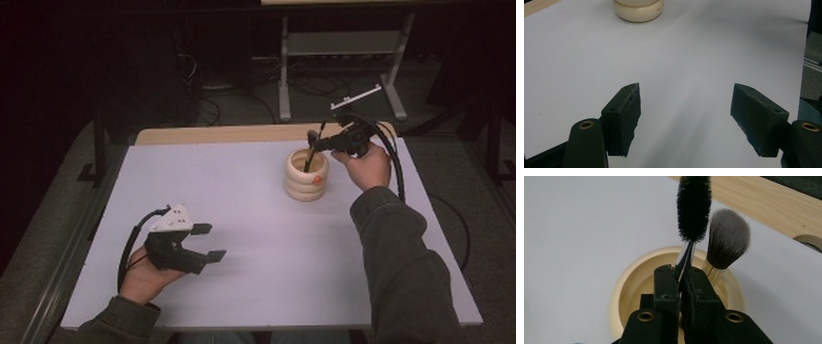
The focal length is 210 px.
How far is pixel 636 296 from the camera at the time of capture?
18.3 cm

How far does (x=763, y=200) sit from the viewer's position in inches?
13.29

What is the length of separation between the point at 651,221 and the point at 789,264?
0.615ft

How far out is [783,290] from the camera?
24.4 cm

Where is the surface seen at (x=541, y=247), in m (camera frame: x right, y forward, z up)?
(-0.212, 0.327, 0.021)

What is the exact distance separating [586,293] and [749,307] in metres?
0.202

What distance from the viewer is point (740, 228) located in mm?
114

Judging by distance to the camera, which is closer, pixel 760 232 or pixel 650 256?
pixel 650 256

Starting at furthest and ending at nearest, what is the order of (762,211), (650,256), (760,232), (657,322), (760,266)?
(762,211), (760,232), (760,266), (650,256), (657,322)

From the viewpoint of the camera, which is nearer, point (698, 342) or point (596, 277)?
point (698, 342)

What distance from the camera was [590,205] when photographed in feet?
1.166

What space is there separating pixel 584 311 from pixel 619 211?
0.163 meters

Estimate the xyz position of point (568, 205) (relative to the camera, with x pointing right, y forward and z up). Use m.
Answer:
(-0.184, 0.366, 0.097)

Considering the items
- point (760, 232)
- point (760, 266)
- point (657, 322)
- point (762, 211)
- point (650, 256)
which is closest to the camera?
point (657, 322)

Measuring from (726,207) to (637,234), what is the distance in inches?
5.23

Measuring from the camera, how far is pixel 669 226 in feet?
1.013

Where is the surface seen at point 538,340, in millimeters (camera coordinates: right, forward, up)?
(-170, 252, -102)

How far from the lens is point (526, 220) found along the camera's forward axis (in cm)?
36.2

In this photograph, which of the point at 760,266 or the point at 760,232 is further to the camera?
the point at 760,232

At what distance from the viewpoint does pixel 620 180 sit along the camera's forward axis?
37.5 centimetres

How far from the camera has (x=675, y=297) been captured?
8.0cm

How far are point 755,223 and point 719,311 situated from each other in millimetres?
242

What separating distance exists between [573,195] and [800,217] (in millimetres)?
366
